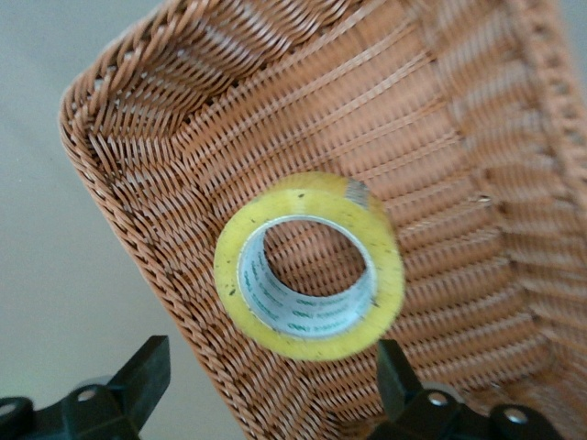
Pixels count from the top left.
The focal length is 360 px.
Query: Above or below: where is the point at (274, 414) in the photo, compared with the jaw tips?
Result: below
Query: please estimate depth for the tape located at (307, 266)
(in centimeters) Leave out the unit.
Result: 26.4
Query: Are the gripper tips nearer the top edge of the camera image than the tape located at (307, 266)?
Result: no
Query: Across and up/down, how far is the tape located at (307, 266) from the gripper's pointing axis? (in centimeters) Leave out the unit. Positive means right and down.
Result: (1.8, -2.2)
